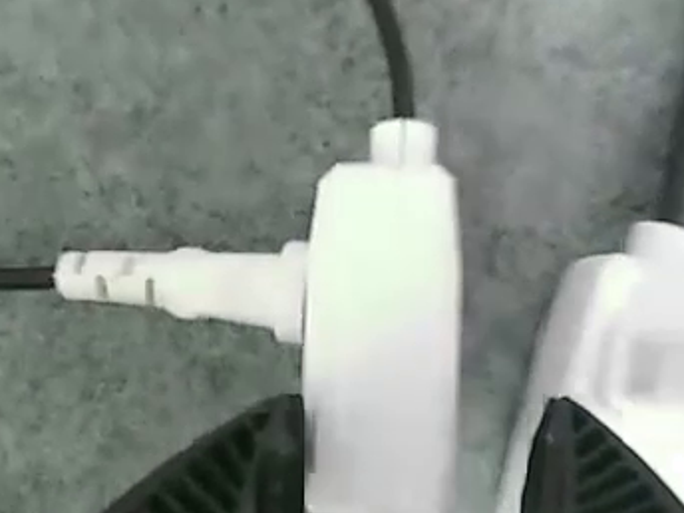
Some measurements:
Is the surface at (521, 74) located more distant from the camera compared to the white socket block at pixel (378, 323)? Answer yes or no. Yes.
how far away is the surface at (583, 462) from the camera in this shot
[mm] 112mm.
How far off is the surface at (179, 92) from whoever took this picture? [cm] 14.9cm.
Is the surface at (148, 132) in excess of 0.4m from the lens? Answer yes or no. No.
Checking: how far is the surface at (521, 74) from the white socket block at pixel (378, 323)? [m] 0.057m.
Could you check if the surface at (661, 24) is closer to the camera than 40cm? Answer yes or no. Yes.
